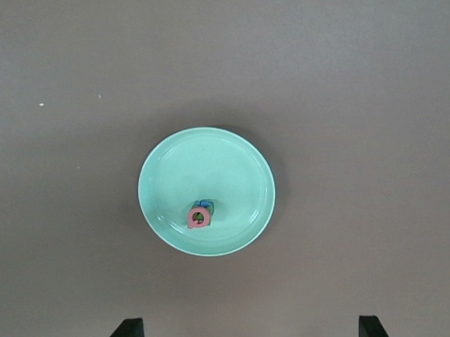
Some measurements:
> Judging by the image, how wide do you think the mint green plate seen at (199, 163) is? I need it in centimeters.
19.7cm.
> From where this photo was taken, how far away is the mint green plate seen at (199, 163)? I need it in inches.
21.1in.
